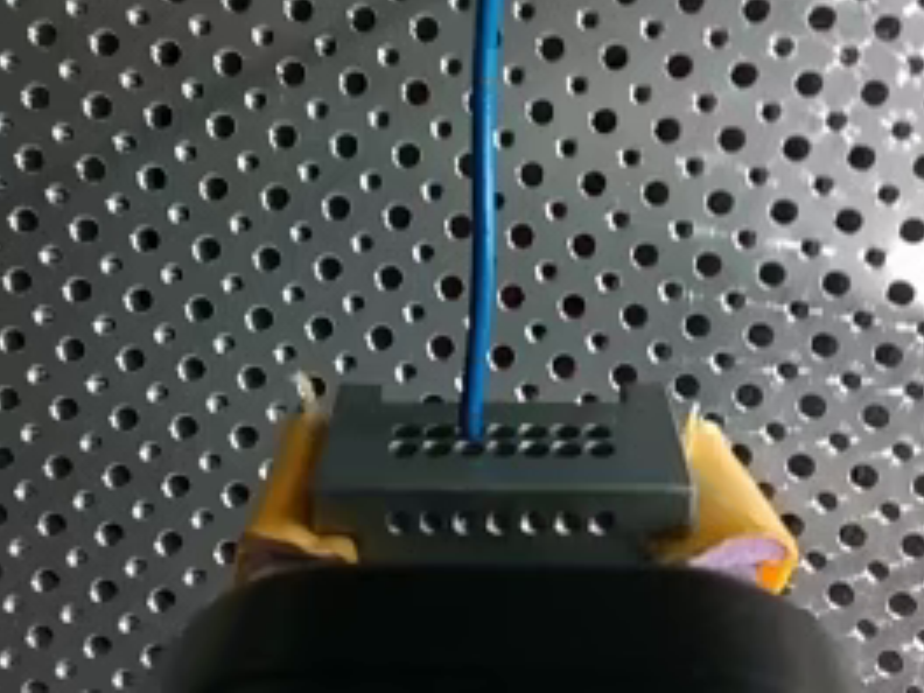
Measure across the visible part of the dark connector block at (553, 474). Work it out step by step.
Real span ≈ 3.9 cm
Opposite edges: (316, 474), (687, 474)
Apparent span = 687 − 316 = 371 px
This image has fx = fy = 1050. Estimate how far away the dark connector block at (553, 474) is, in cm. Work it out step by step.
Depth = focal length × real span ÷ apparent span = 1050 × 3.9 ÷ 371 = 11.0 cm
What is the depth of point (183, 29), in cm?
33.4
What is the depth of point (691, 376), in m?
0.341
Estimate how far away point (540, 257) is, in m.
0.337
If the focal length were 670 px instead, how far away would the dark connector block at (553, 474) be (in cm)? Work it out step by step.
Depth = focal length × real span ÷ apparent span = 670 × 3.9 ÷ 371 = 7.0 cm
